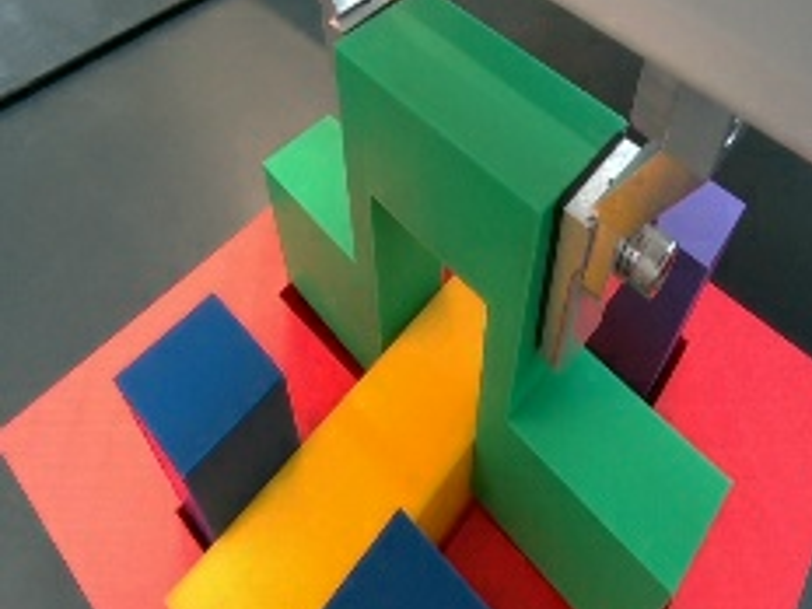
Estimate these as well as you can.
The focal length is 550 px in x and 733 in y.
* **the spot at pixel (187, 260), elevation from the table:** 0.0 cm
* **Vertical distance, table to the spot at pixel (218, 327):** 10.8 cm
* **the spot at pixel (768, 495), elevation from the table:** 5.4 cm
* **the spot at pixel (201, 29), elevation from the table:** 0.0 cm
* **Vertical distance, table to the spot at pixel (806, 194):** 6.0 cm
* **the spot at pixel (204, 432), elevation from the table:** 10.8 cm
